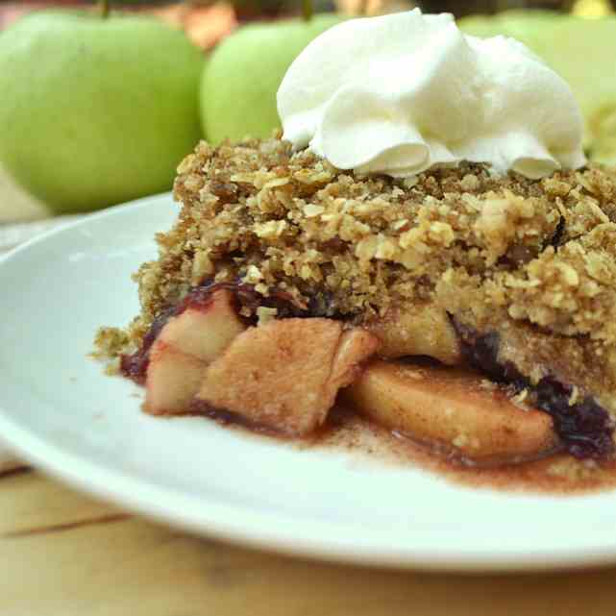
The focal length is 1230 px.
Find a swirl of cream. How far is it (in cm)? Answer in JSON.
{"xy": [428, 101], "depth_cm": 22.5}
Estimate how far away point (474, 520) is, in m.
0.17
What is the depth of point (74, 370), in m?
0.21
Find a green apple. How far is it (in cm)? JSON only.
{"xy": [253, 76], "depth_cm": 35.8}
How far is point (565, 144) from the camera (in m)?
0.24
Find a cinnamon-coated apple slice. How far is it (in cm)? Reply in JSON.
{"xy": [450, 410], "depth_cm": 19.6}
